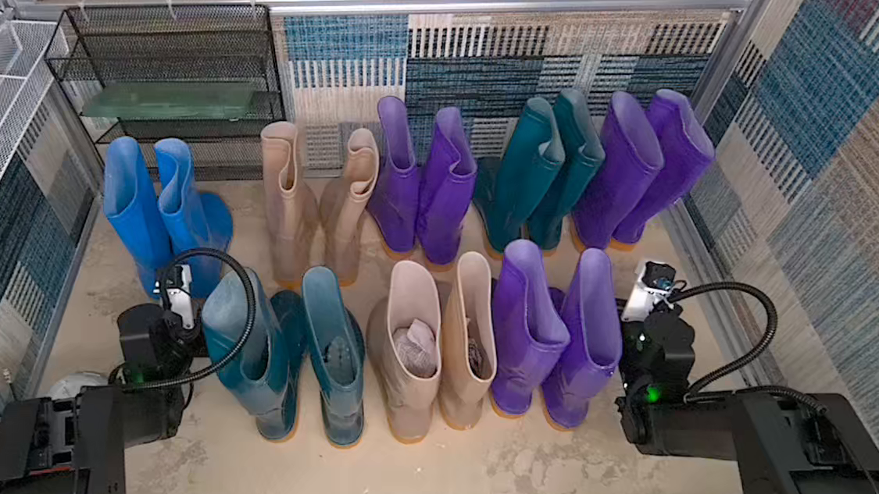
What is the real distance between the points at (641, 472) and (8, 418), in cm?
80.3
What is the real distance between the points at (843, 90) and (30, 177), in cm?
125.0
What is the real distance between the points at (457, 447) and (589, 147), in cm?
49.1
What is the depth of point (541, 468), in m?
0.85
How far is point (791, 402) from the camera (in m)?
0.53
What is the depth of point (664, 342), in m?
0.70
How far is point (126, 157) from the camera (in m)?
0.93
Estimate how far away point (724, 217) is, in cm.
109.5
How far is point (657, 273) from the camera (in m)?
0.78
